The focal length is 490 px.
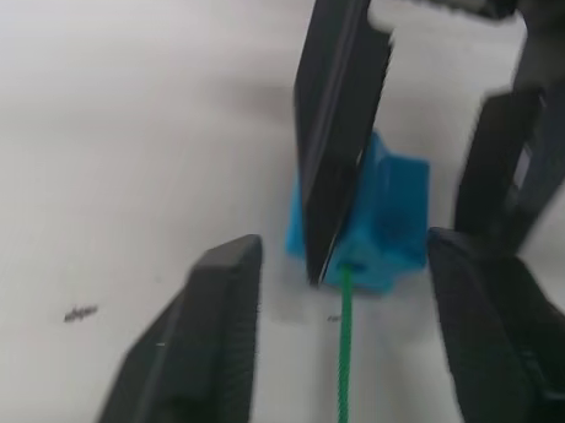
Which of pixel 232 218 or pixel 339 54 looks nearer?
pixel 339 54

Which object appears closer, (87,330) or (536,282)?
(536,282)

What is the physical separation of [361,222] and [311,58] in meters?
0.036

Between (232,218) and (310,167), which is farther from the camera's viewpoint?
(232,218)

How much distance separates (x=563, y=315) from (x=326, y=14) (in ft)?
0.231

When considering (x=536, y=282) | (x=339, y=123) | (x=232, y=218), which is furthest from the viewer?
(x=232, y=218)

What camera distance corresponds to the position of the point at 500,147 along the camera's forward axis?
0.099 meters

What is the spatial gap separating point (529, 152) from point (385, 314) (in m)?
0.052

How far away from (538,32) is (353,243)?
6.1 cm

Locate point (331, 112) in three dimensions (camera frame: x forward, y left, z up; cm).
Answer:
(9.4, -0.9, 1.9)

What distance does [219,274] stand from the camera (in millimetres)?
73

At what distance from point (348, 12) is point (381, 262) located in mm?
54

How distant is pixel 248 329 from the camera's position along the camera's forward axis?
7.7 cm

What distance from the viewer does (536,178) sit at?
94 millimetres

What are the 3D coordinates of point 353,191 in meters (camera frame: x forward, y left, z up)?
(0.098, -0.014, 0.004)

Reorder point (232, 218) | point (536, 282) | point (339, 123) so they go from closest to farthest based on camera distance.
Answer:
point (536, 282)
point (339, 123)
point (232, 218)

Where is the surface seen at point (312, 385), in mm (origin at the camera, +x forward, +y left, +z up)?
(109, -7, -39)

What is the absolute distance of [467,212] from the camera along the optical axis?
10.2 cm

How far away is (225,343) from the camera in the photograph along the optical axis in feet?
0.210

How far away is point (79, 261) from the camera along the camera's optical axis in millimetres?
125

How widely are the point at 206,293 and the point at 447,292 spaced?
0.143 ft

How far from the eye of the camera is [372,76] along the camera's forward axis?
9.3cm

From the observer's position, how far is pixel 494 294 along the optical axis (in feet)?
0.223
